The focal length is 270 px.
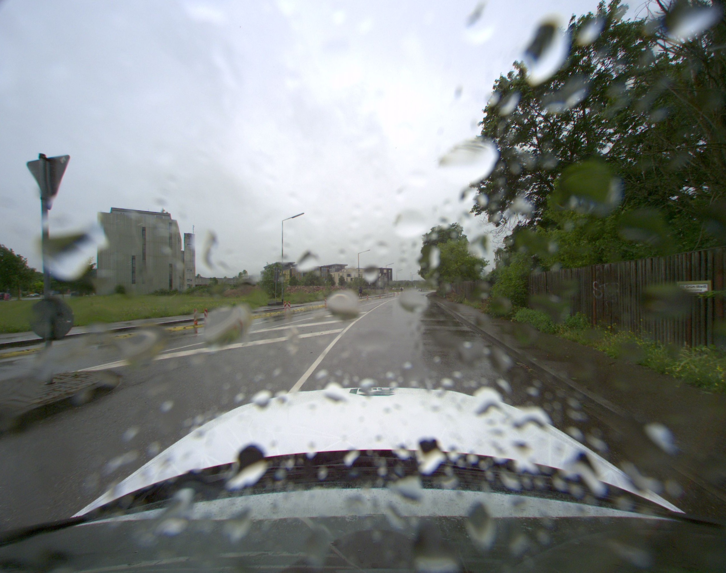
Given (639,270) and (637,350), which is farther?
(639,270)

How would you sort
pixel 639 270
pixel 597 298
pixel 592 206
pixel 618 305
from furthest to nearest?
pixel 592 206 > pixel 597 298 > pixel 618 305 > pixel 639 270

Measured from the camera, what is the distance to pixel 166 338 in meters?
11.4

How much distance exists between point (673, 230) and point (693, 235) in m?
0.81

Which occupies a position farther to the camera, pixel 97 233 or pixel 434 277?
pixel 97 233

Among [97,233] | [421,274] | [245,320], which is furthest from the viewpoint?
[97,233]

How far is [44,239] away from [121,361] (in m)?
2.73

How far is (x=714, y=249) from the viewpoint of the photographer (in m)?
4.48

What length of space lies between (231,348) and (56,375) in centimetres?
300

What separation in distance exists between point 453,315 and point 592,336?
8.47 metres

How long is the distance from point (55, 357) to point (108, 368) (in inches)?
25.7

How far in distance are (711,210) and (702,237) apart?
2.25 ft

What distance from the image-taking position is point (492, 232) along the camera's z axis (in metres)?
23.7

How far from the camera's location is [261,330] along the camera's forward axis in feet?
32.0

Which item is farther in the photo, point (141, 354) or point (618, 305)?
point (618, 305)

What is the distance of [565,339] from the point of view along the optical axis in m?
7.42

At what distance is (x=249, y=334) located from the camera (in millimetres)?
8866

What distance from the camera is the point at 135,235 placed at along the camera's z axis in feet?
259

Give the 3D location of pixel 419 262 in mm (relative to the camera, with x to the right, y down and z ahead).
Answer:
(9302, -3945, 49127)

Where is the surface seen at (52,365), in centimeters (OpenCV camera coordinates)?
(-450, 114, 388)

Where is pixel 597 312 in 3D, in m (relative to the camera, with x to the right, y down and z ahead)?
(6.28, 0.76, 7.42)

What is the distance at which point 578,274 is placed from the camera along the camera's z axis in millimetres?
8277

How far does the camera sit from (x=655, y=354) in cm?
471
